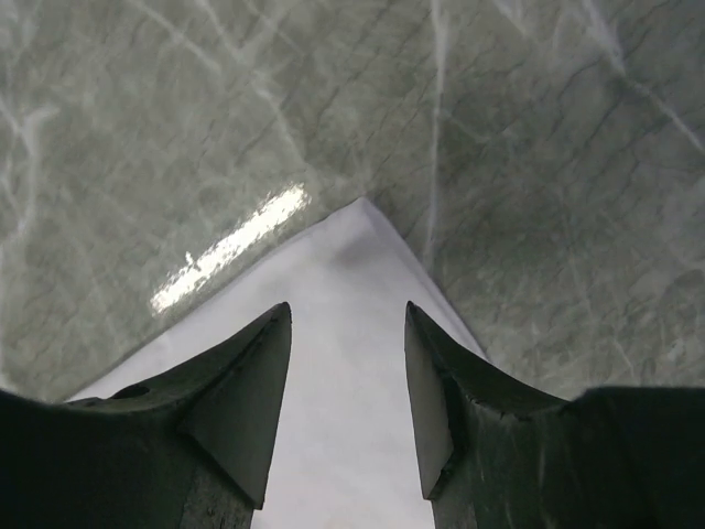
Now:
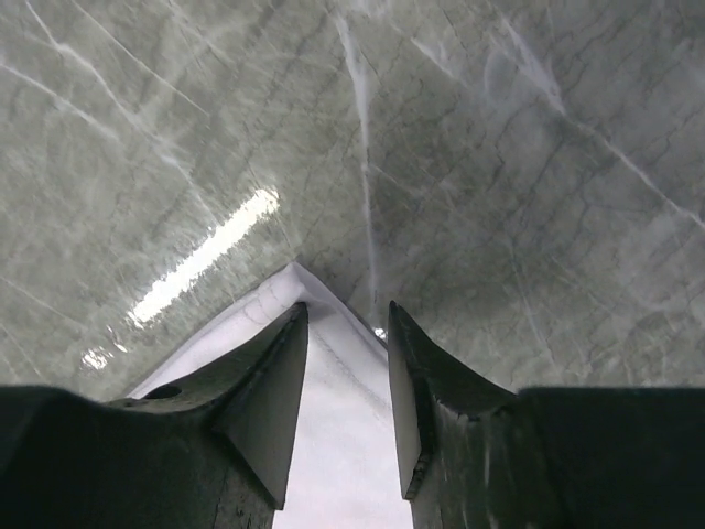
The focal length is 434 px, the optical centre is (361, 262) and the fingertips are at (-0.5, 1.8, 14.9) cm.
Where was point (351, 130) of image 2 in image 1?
[429, 77]
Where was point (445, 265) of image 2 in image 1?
[500, 209]
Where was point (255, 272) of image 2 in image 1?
[325, 203]
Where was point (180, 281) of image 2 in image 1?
[255, 207]
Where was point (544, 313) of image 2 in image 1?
[587, 263]
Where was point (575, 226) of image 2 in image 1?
[624, 181]
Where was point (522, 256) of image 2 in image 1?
[571, 205]
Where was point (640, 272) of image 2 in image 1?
[682, 230]
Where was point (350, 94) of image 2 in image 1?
[432, 43]
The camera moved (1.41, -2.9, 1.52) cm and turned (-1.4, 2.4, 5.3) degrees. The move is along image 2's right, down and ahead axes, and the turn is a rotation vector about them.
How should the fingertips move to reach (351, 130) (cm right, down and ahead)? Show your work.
In image 1: (429, 77)
Lens distortion: small
With the camera's turn undone = (429, 77) rotated by (1.4, -2.4, -5.3) degrees = (393, 61)
Shift in y = 61 − 130 = -69 px
Pixels from centre = 61 − 262 = -201 px
Depth = (focal length × move down − pixels from centre × move ahead) ÷ shift = (434 × (-2.9) − (-201) × 1.52) ÷ (-69) = (-1258.6 − (-305.52)) ÷ (-69) = -953.08 ÷ (-69) = 13.8 cm
Right of the camera = (x − centre x) × depth ÷ focal length = (351 − 361) × 13.8 ÷ 434 = -0.3 cm
Down from the camera = (y − centre y) × depth ÷ focal length = (130 − 262) × 13.8 ÷ 434 = -4.2 cm
Offset = (right, down, depth) − fingertips = (-0.3, -4.2, 13.8) − (-0.5, 1.8, 14.9) = (0.2, -6.0, -1.1) cm
If I closed now, would that point be between the fingertips? no
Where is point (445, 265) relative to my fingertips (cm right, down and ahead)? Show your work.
In image 1: (500, 209)
Lens distortion: small
With the camera's turn undone = (500, 209) rotated by (1.4, -2.4, -5.3) degrees = (475, 187)
Shift in y = 187 − 265 = -78 px
Pixels from centre = 187 − 262 = -75 px
Depth = (focal length × move down − pixels from centre × move ahead) ÷ shift = (434 × (-2.9) − (-75) × 1.52) ÷ (-78) = (-1258.6 − (-114)) ÷ (-78) = -1144.6 ÷ (-78) = 14.7 cm
Right of the camera = (x − centre x) × depth ÷ focal length = (445 − 361) × 14.7 ÷ 434 = 2.8 cm
Down from the camera = (y − centre y) × depth ÷ focal length = (265 − 262) × 14.7 ÷ 434 = 0.1 cm
Offset = (right, down, depth) − fingertips = (2.8, 0.1, 14.7) − (-0.5, 1.8, 14.9) = (3.3, -1.7, -0.2) cm
If I closed now, would that point be between the fingertips? maybe
